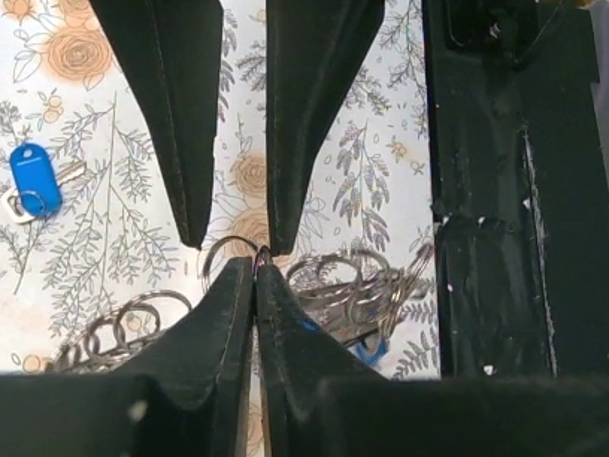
Of the two, the spot at pixel 60,230 and the spot at pixel 357,108, the farther is the spot at pixel 357,108.
The spot at pixel 44,185 has a depth from the camera of 33.2 cm.
Between the spot at pixel 581,347 and the spot at pixel 191,33, the one more in the foreground is the spot at pixel 191,33.
Measured from the camera, the spot at pixel 338,194 is 37.2 cm away.
The depth at the spot at pixel 9,311 is 31.5 cm.
The direct distance between the spot at pixel 357,108 and the spot at pixel 44,185 works out to 20.5 cm.
